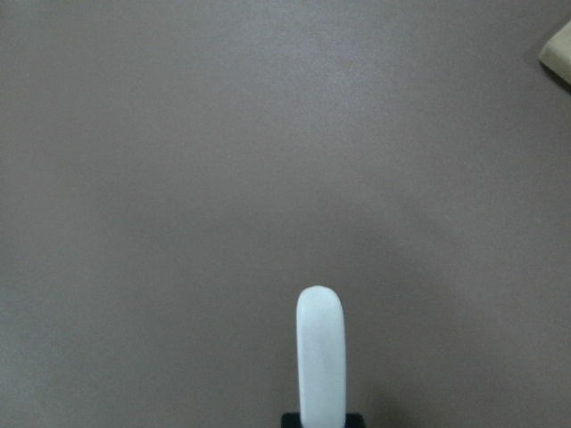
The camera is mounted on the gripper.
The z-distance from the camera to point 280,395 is 241 mm.
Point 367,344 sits 231 mm from the camera.
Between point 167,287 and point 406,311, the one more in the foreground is point 406,311.
